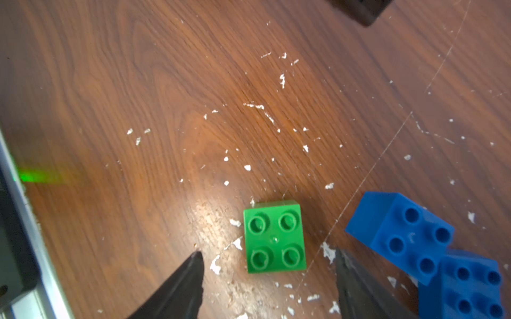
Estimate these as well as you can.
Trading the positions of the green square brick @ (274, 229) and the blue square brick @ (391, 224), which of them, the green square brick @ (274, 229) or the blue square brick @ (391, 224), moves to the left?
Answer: the blue square brick
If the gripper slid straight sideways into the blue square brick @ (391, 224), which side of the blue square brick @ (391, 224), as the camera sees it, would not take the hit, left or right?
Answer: right
